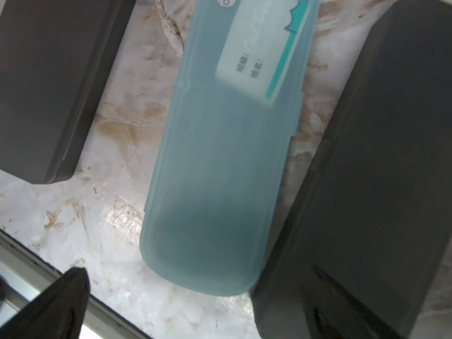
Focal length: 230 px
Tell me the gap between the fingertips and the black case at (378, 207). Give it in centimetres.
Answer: roughly 10.0 centimetres
